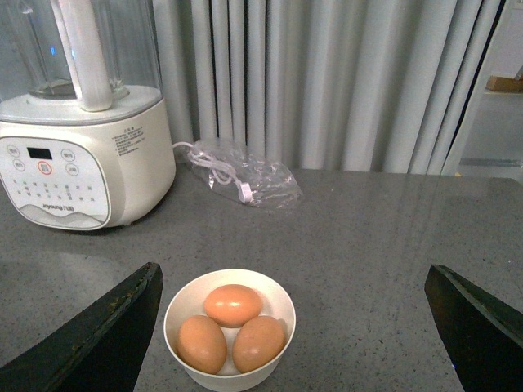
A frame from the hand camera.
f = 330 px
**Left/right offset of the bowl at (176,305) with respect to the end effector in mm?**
left by 90 millimeters

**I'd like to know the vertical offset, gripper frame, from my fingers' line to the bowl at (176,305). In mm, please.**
down by 171 millimeters

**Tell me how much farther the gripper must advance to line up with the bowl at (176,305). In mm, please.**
about 139 millimeters

